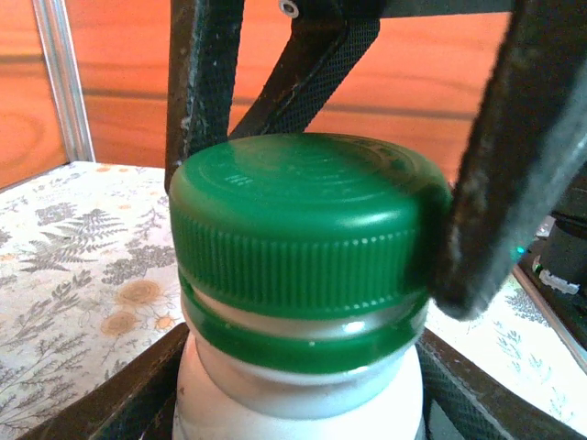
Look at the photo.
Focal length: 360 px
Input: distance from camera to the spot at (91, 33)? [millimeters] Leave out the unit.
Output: 632
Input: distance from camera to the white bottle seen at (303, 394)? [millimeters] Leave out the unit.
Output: 61
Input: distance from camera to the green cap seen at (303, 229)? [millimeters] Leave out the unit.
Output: 49
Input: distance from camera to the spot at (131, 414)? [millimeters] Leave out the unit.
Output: 70
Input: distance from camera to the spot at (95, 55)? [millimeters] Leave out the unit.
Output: 647
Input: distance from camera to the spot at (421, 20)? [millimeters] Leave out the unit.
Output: 553
